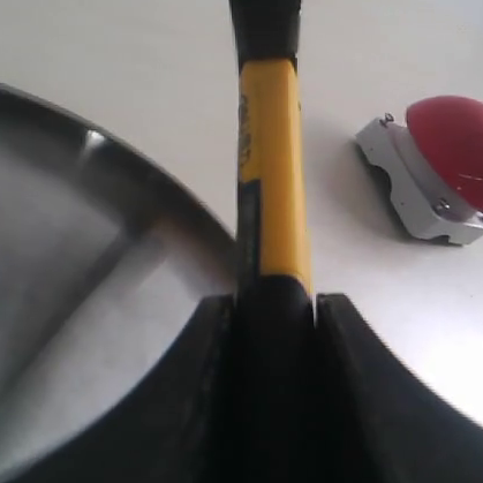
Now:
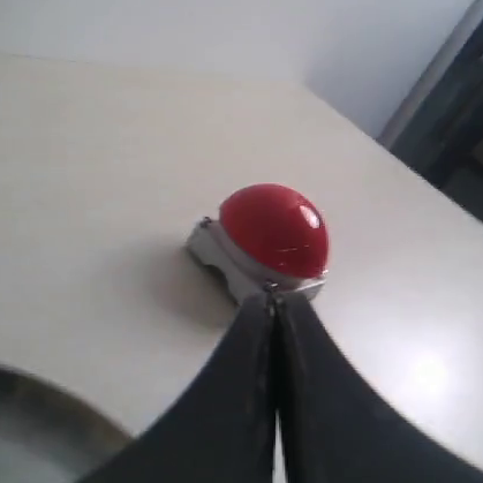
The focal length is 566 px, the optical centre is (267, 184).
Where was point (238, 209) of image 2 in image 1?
[431, 113]
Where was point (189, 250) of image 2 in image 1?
[357, 145]
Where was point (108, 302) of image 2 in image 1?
hidden
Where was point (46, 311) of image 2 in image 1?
[216, 144]
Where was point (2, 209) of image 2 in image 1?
[191, 31]
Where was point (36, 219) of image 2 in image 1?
[220, 54]
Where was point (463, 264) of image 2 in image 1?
out of view
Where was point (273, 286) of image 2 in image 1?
[445, 207]
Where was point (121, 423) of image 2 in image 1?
hidden
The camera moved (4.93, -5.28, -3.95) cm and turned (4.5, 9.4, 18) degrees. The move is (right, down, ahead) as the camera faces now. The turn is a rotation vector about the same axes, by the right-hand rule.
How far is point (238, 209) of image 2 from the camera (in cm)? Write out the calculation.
Same point in image 1: (431, 113)
Lens distortion: small
With the camera's turn undone = (431, 113) rotated by (-4.5, -9.4, -18) degrees = (313, 128)
Parallax in y = 128 - 209 = -81 px
Pixels from centre = 128 - 184 = -56 px
Depth = (focal length * move down - pixels from centre * move ahead) / parallax = (566 * (-5.28) - (-56) * (-3.95)) / (-81) = (-2988.48 - 221.2) / (-81) = -3209.68 / (-81) = 39.6 cm
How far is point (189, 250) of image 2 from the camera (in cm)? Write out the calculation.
Same point in image 1: (357, 145)
Lens distortion: small
With the camera's turn undone = (357, 145) rotated by (-4.5, -9.4, -18) degrees = (255, 178)
Parallax in y = 178 - 250 = -72 px
Pixels from centre = 178 - 184 = -6 px
Depth = (focal length * move down - pixels from centre * move ahead) / parallax = (566 * (-5.28) - (-6) * (-3.95)) / (-72) = (-2988.48 - 23.7) / (-72) = -3012.18 / (-72) = 41.8 cm
